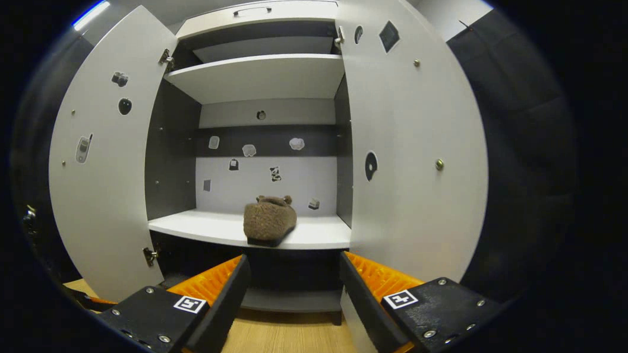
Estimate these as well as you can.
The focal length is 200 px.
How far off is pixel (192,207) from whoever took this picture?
58.6cm
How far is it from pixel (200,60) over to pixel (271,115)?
40.3cm
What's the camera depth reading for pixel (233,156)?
61.1cm
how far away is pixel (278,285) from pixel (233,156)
48.3cm
